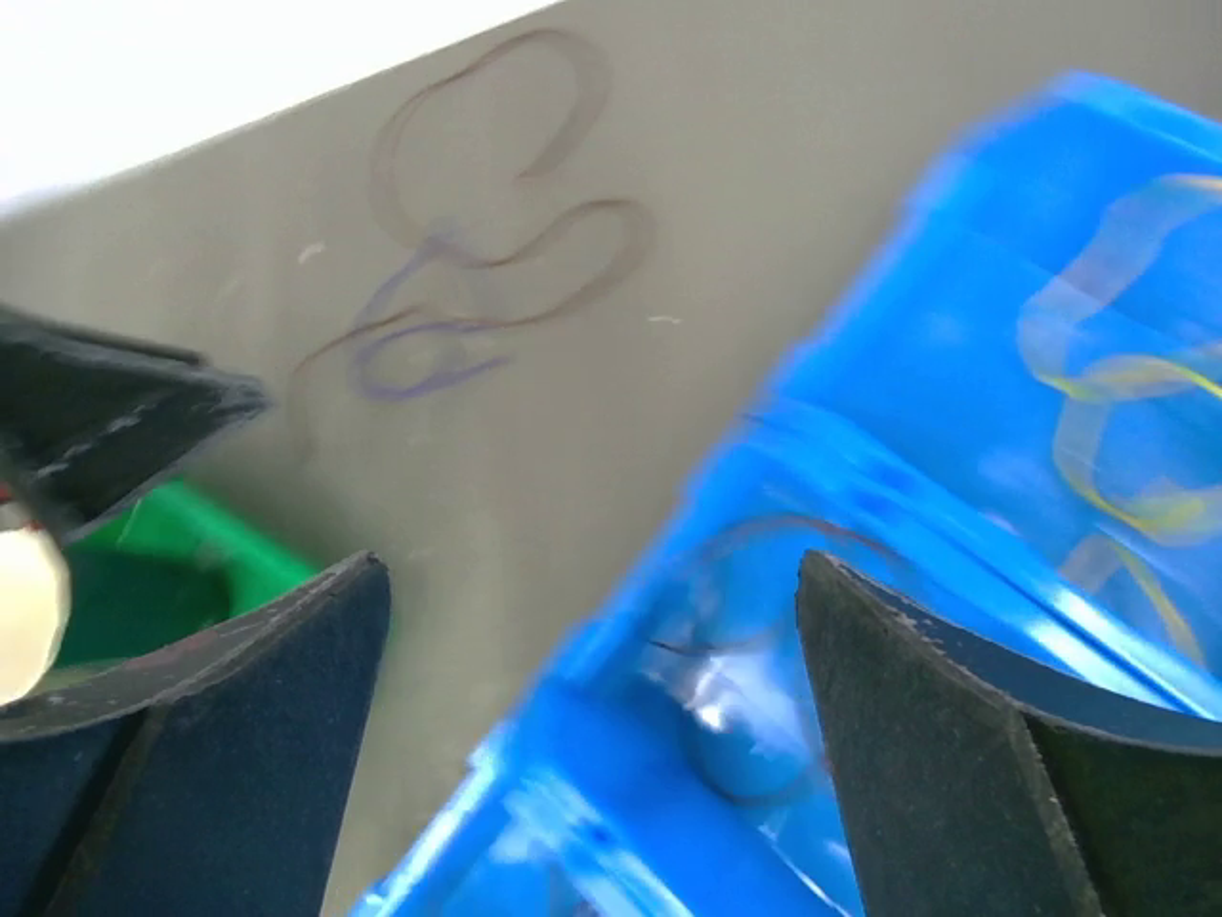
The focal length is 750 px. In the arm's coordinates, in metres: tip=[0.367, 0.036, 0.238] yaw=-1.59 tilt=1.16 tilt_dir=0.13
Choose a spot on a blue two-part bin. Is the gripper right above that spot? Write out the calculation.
Blue two-part bin: at (655, 782)
Where the gripper would land: (755, 623)
Offset right in the picture ≈ -0.037 m
Offset up in the picture ≈ -0.066 m
Picture right, in the arm's axes = (cos(yaw), sin(yaw)) = (cos(-1.59), sin(-1.59)) = (-0.019, -1.000)
Picture up, in the arm's axes = (-sin(yaw), cos(yaw)) = (1.000, -0.019)
Move = offset right · picture right + offset up · picture up = -0.037 · (-0.019, -1.000) + (-0.066) · (1.000, -0.019) = (-0.065, 0.038) m
New position = tip + move = (0.367, 0.036) + (-0.065, 0.038) = (0.302, 0.074) m
Length of the move = √((-0.065)² + 0.038²) = 0.075 m
Lined up (within 0.02 m)? 0.075 ≥ 0.02, so no
